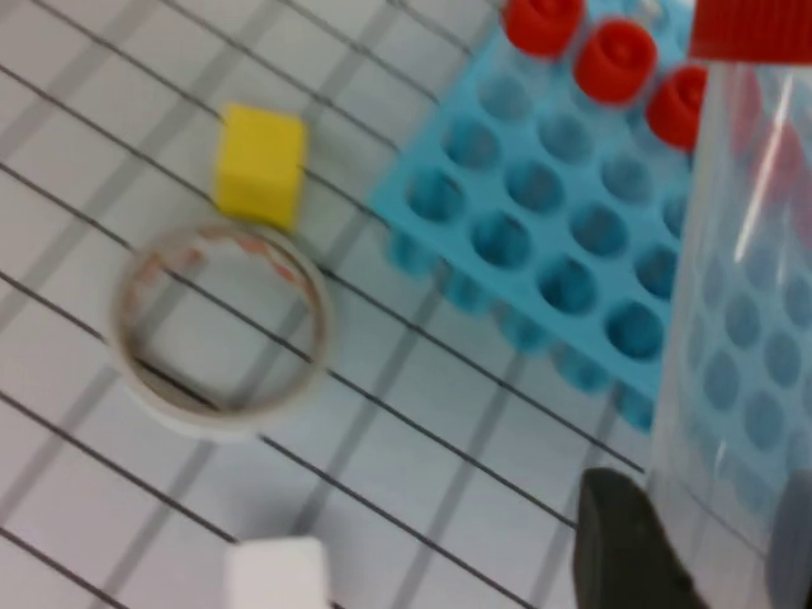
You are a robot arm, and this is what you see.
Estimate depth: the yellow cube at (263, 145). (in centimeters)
approx. 35.1 centimeters
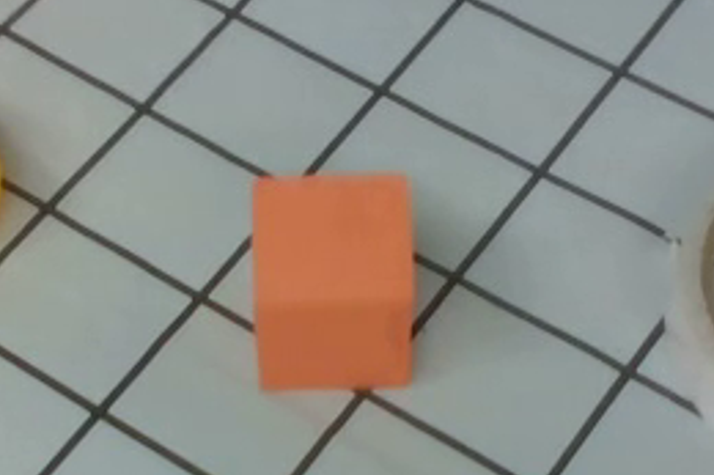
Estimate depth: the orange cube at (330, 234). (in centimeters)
approx. 37.3 centimeters
